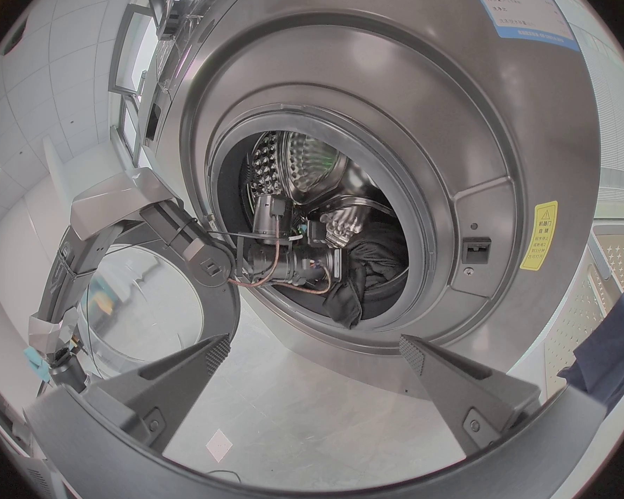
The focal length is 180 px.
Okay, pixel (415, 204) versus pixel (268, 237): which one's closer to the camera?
pixel (415, 204)
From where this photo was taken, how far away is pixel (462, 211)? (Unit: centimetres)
10.1
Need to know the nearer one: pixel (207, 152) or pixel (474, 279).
pixel (474, 279)
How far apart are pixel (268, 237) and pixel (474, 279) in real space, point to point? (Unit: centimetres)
21.6
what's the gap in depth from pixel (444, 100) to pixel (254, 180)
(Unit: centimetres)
22.5
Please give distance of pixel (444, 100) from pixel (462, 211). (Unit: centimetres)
7.2
